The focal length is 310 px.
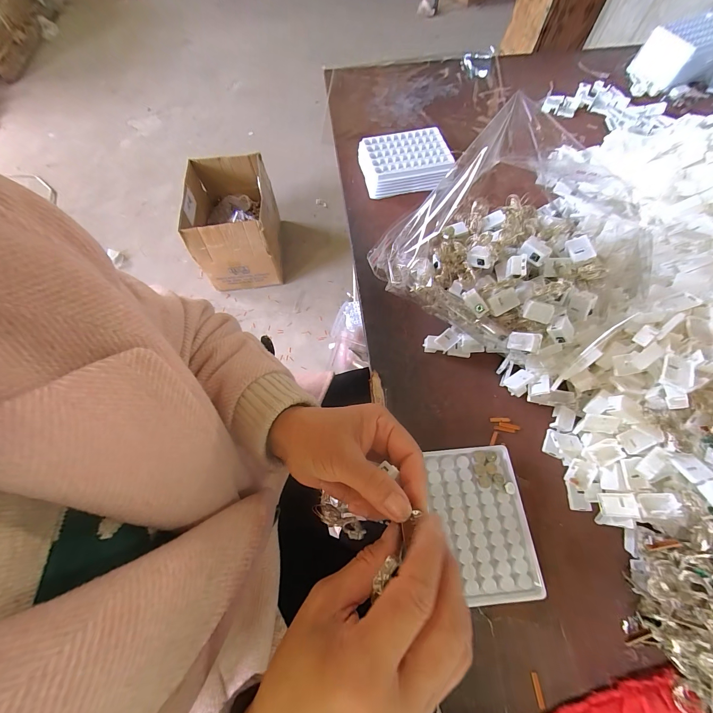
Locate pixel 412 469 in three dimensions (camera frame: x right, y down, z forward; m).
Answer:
(0.038, 0.077, 0.211)

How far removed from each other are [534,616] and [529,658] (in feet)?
0.102

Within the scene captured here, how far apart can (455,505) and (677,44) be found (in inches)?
34.19

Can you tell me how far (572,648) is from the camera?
265 mm

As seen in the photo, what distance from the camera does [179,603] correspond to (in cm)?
16.7

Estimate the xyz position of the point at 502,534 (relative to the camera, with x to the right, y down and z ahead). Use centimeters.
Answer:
(13.8, 16.8, 29.2)

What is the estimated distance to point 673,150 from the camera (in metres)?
0.401

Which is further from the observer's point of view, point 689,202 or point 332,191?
point 332,191

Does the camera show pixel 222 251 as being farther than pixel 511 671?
Yes

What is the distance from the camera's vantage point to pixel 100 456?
0.168 meters

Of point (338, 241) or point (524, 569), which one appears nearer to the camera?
point (524, 569)

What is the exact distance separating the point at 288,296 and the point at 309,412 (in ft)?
3.556

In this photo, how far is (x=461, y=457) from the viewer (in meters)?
0.320

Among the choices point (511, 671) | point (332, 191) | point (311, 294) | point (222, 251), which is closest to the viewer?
point (511, 671)

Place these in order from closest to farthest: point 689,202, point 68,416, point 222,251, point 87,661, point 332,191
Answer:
point 87,661 → point 68,416 → point 689,202 → point 222,251 → point 332,191

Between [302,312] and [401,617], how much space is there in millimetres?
1158

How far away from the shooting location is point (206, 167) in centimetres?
118.9

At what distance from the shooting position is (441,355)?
37.6 centimetres

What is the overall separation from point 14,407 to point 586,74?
96.3 cm

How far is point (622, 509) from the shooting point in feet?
0.908

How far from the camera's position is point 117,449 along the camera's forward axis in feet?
0.582

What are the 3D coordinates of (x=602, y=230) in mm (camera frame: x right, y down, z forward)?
(315, -161, 395)

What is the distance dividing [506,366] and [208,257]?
1.089 metres
